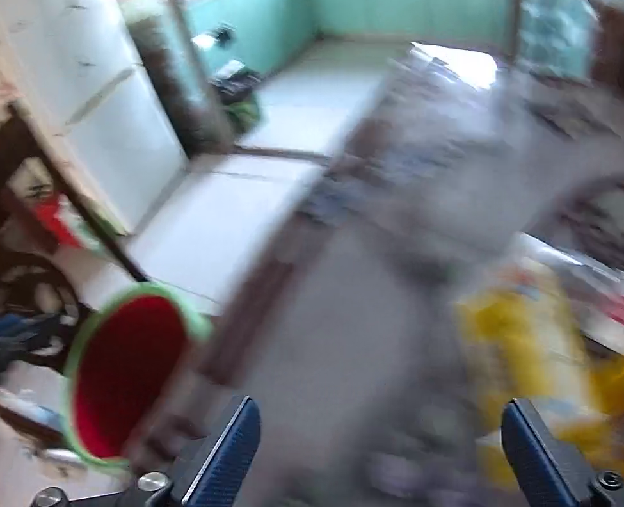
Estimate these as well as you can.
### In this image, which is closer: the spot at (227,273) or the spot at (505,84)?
The spot at (505,84).

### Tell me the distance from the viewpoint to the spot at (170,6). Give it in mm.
1305 mm.

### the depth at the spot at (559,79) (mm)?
481 mm.

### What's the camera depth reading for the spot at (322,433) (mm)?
258 mm.

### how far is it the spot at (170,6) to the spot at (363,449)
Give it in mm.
1688 mm.

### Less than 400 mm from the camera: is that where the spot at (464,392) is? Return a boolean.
True

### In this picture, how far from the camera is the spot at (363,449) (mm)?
244 mm.

